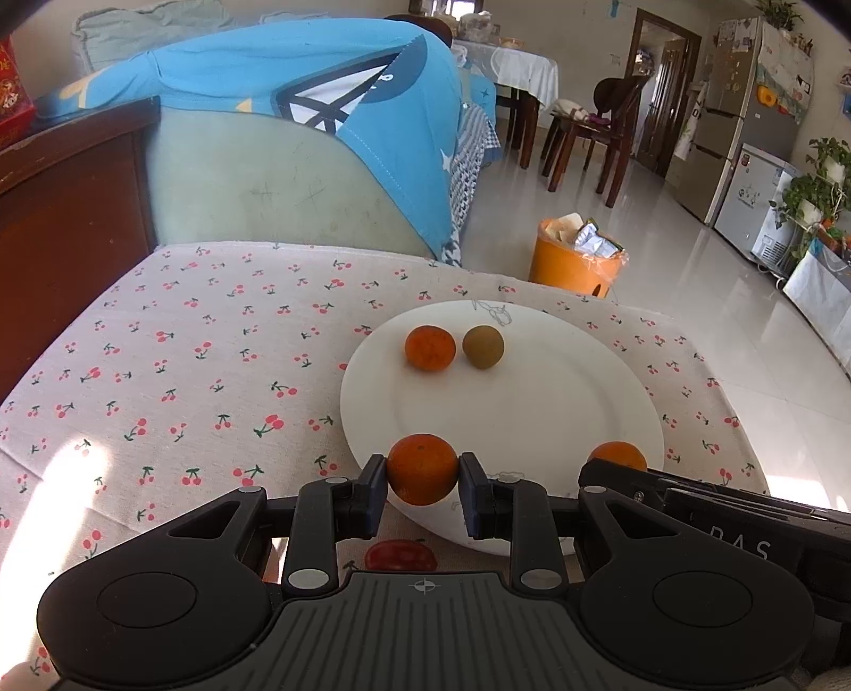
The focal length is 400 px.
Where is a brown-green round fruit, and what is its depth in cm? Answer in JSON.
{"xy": [483, 344], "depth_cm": 26.2}
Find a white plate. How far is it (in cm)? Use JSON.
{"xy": [533, 416], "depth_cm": 24.3}
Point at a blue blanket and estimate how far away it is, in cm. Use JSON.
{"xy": [379, 85], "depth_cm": 25.9}
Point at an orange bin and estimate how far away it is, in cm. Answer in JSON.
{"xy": [557, 264], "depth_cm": 72.7}
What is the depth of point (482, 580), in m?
0.061
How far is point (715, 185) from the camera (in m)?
2.077
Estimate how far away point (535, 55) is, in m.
1.701
